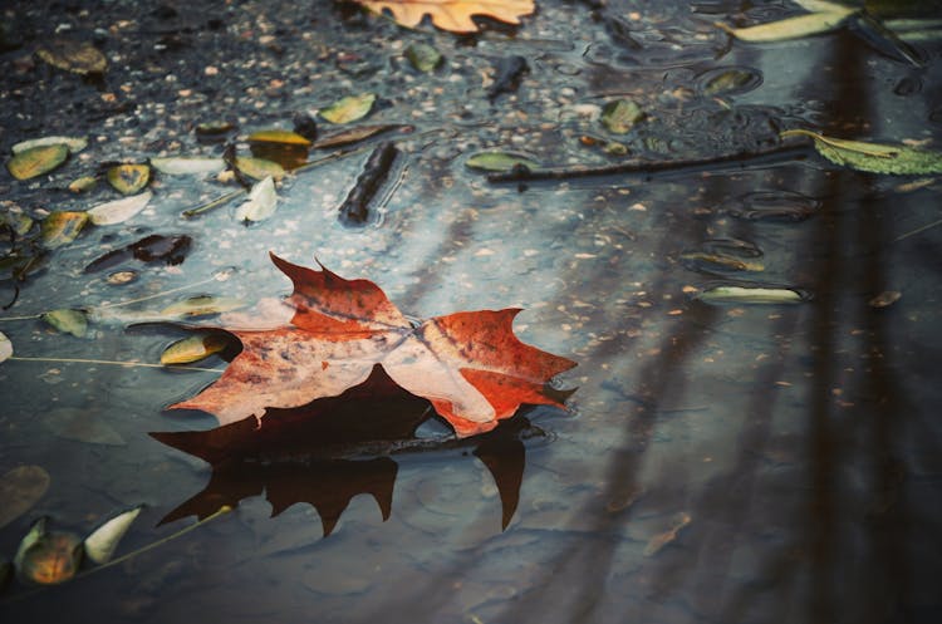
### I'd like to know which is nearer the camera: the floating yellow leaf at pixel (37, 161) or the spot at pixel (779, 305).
spot at pixel (779, 305)

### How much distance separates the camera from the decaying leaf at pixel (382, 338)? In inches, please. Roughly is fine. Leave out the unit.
17

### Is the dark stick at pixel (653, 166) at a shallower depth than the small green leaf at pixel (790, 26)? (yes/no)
Yes

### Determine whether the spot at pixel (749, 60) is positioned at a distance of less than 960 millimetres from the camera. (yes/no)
Yes

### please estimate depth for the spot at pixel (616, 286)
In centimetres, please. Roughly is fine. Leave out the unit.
47

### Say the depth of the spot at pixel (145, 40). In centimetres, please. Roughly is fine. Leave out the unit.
64

